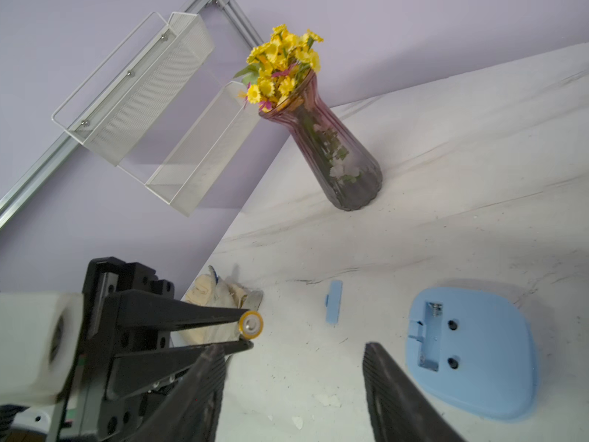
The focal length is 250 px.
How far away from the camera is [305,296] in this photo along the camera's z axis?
404mm

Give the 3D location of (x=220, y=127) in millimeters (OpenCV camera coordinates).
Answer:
(-197, -232, 650)

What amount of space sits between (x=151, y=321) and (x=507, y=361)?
258 mm

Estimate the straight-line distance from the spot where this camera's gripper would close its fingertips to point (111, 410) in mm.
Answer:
120

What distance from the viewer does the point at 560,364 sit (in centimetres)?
20.4

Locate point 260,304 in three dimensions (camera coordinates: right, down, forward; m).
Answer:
(-0.064, 0.144, 0.462)

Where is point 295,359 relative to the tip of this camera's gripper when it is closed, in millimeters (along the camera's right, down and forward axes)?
(2, 134, 258)

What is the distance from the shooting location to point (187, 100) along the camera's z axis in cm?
62.9

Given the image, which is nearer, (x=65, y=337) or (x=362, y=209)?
(x=65, y=337)

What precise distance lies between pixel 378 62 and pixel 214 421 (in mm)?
641

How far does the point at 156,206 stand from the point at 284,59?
0.510 m

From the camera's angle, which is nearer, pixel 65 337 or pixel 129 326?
pixel 65 337

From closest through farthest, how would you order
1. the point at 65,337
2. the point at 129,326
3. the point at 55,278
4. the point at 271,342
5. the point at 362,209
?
1. the point at 65,337
2. the point at 129,326
3. the point at 271,342
4. the point at 362,209
5. the point at 55,278

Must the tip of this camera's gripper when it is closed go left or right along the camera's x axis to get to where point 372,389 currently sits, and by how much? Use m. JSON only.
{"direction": "right", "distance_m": 0.028}

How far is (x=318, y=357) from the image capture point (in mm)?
334

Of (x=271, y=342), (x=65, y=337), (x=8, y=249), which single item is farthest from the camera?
(x=8, y=249)

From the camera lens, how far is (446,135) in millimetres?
396

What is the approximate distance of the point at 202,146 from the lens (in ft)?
2.071

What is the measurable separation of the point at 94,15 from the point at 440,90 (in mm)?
723

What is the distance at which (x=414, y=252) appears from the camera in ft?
1.076

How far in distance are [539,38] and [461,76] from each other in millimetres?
101

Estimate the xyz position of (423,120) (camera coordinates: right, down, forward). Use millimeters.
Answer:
(232, -168, 445)

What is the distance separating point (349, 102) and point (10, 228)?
825 millimetres

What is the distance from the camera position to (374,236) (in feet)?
1.249

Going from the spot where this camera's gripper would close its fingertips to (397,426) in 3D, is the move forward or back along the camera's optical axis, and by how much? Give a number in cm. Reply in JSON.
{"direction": "back", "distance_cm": 2.6}

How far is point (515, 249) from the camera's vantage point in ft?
0.858

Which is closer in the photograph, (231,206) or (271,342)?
(271,342)
